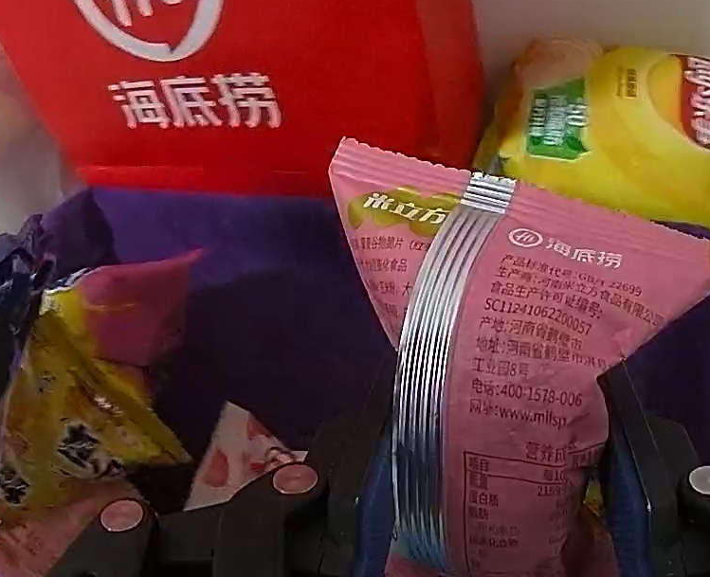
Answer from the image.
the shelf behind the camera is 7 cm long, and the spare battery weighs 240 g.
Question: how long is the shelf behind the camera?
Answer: 7 cm

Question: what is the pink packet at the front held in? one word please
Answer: gripper

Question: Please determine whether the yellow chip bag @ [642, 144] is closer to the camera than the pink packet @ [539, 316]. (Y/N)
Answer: N.

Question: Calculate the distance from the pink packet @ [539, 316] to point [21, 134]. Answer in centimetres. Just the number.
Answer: 33.9

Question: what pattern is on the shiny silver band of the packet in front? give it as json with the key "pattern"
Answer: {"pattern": "stripes"}

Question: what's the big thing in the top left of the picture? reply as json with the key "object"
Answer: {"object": "red bag with white chinese lettering"}

